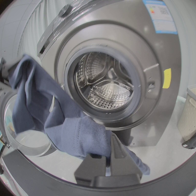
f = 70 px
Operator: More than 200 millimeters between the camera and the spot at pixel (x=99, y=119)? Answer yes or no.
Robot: Yes.
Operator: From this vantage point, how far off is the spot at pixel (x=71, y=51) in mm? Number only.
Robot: 209
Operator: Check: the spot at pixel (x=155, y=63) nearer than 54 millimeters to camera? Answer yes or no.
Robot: No.
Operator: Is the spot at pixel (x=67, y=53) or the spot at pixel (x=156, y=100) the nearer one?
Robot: spot at pixel (x=156, y=100)
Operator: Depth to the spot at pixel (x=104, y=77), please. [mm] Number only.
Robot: 520
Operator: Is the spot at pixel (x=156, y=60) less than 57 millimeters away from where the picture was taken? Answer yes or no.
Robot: No.
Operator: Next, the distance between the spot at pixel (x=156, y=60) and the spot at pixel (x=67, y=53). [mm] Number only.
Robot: 298
